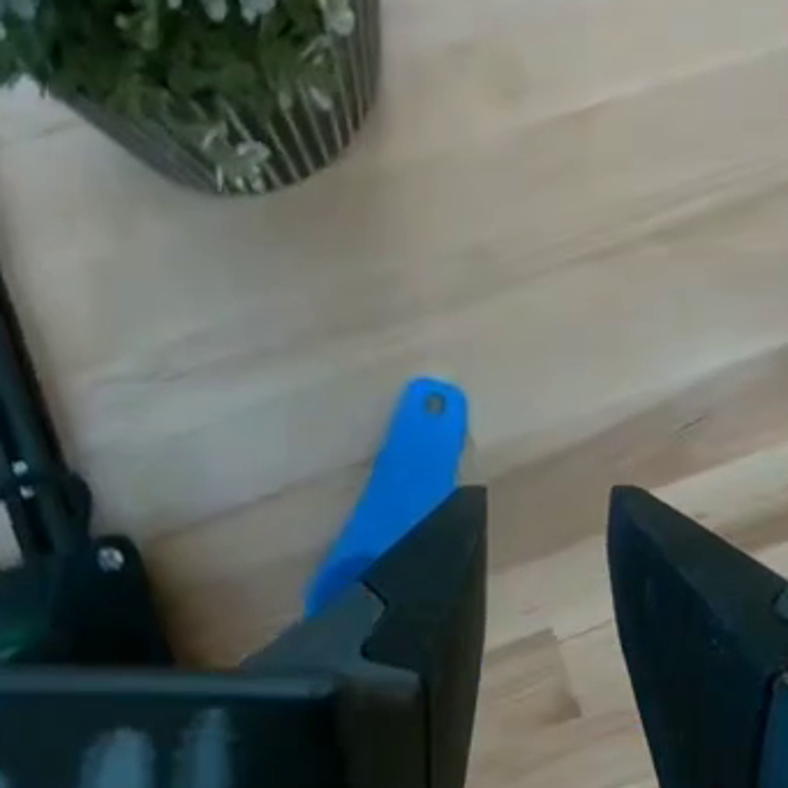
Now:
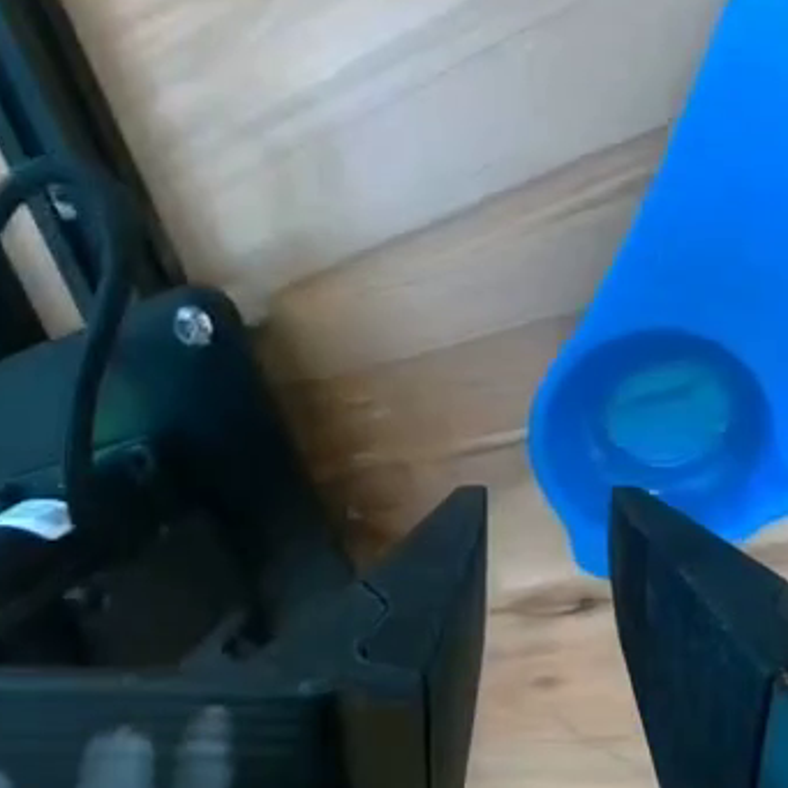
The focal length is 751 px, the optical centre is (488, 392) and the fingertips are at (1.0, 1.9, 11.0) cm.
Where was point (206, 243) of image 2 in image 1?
[107, 515]
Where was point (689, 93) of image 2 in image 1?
[380, 449]
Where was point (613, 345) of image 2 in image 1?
[351, 560]
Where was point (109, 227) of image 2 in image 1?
[64, 500]
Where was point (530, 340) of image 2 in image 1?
[300, 563]
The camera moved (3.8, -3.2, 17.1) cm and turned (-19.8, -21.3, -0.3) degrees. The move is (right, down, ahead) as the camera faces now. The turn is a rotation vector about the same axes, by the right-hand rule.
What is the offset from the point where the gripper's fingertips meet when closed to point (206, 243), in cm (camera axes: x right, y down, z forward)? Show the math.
Match in image 1: (107, 515)
Lens distortion: small
With the camera's turn undone = (107, 515) rotated by (19.8, 21.3, 0.3) degrees = (416, 250)
Shift in x = 416 − 206 = 210 px
Pixels from centre = 416 − 488 = -72 px
Depth = (focal length × move right − pixels from centre × move ahead) ÷ shift = (751 × 3.8 − (-72) × 17.1) ÷ 210 = (2853.8 − (-1231.2)) ÷ 210 = 4085 ÷ 210 = 19.5 cm
Right of the camera = (x − centre x) × depth ÷ focal length = (206 − 488) × 19.5 ÷ 751 = -7.3 cm
Down from the camera = (y − centre y) × depth ÷ focal length = (243 − 392) × 19.5 ÷ 751 = -3.9 cm
Offset = (right, down, depth) − fingertips = (-7.3, -3.9, 19.5) − (1.0, 1.9, 11.0) = (-8.3, -5.8, 8.5) cm
Is that point where the fingertips would close? no
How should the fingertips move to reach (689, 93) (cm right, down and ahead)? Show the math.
Match in image 1: (380, 449)
Lens distortion: small
With the camera's turn undone = (380, 449) rotated by (19.8, 21.3, 0.3) degrees = (668, 180)
Shift in y = 180 − 93 = 87 px
Pixels from centre = 180 − 392 = -212 px
Depth = (focal length × move down − pixels from centre × move ahead) ÷ shift = (751 × (-3.2) − (-212) × 17.1) ÷ 87 = (-2403.2 − (-3625.2)) ÷ 87 = 1222 ÷ 87 = 14.0 cm
Right of the camera = (x − centre x) × depth ÷ focal length = (689 − 488) × 14.0 ÷ 751 = 3.7 cm
Down from the camera = (y − centre y) × depth ÷ focal length = (93 − 392) × 14.0 ÷ 751 = -5.6 cm
Offset = (right, down, depth) − fingertips = (3.7, -5.6, 14.0) − (1.0, 1.9, 11.0) = (2.7, -7.5, 3.0) cm
Is that point where the fingertips would close? no
